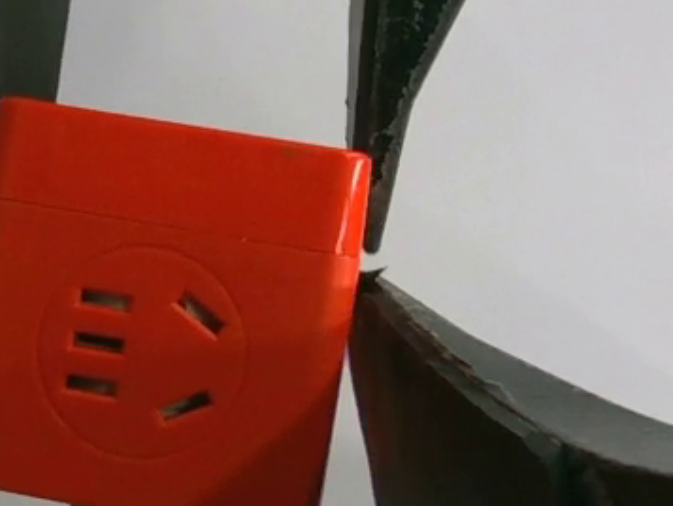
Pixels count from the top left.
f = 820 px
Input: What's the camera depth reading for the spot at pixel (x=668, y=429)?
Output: 8.9 centimeters
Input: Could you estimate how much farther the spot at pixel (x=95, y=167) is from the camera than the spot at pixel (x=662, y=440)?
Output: 3.2 centimeters
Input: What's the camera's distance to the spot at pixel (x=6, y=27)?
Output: 13.4 centimeters
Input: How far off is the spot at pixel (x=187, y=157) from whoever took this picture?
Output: 11.8 centimeters
